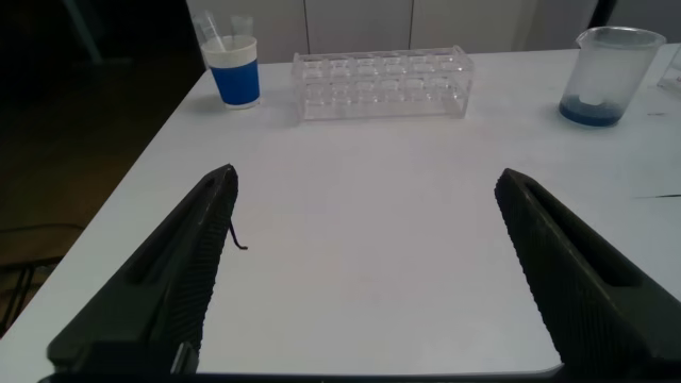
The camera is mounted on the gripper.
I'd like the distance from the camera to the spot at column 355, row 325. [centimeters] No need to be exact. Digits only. 26
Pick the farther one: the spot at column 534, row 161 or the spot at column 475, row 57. spot at column 475, row 57
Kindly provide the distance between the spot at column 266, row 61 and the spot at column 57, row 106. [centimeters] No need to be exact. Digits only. 200
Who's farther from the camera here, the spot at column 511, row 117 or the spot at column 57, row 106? spot at column 57, row 106
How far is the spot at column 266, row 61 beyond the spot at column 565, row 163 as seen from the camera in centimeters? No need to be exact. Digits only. 95
